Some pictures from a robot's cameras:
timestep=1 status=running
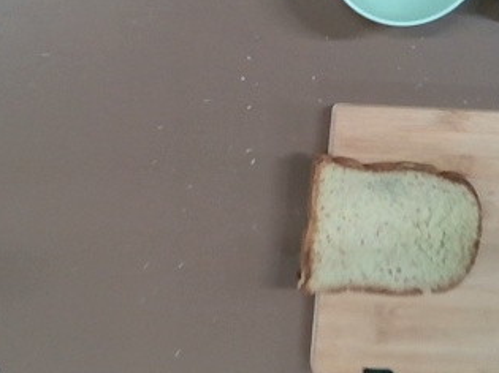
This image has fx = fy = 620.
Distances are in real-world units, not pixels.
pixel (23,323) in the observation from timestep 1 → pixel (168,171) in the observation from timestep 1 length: 0.188 metres
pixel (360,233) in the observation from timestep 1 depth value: 0.498 metres
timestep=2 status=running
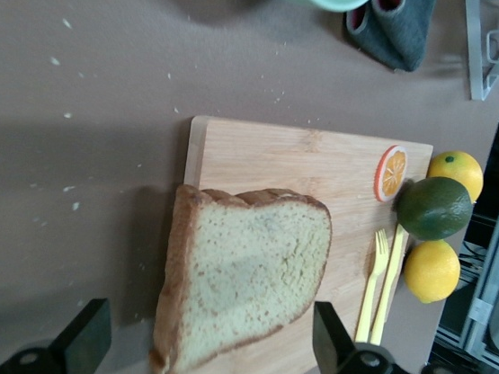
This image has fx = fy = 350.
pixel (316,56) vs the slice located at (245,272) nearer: The slice located at (245,272)
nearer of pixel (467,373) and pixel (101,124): Pixel (467,373)
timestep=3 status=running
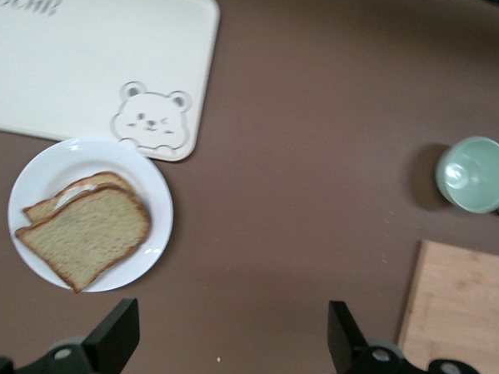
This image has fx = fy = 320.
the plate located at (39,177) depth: 0.474 metres
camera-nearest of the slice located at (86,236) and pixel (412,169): The slice located at (86,236)
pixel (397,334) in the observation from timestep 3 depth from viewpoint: 0.551 metres
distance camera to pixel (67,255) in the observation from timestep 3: 0.444 metres
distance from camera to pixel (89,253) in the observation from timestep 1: 0.520 metres
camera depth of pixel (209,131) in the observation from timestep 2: 0.198 metres
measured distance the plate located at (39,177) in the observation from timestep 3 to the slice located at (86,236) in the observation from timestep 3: 0.118 metres
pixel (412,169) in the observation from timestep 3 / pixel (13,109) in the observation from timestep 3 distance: 0.650 metres
